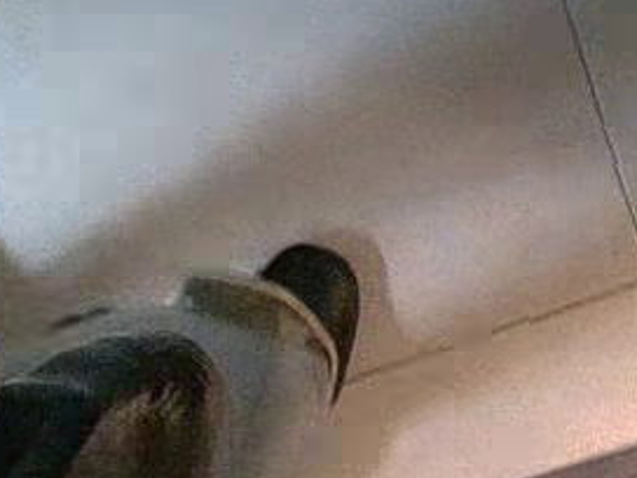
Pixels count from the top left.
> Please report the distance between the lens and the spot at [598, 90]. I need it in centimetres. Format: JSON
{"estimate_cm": 59.3}
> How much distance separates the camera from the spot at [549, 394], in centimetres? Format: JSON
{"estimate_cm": 63.0}
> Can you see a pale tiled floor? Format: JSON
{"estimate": true}
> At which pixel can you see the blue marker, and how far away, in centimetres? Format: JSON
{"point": null, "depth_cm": null}
